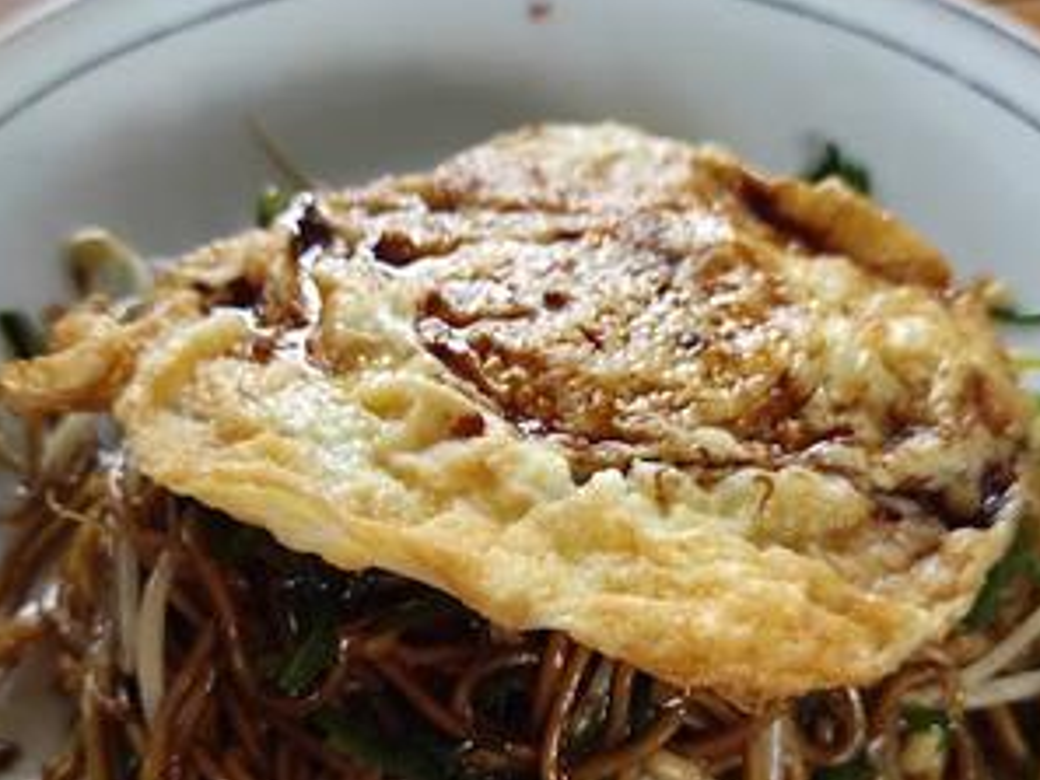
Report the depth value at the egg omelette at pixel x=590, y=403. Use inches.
20.2 inches.
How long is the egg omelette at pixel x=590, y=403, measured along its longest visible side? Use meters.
0.154 meters.
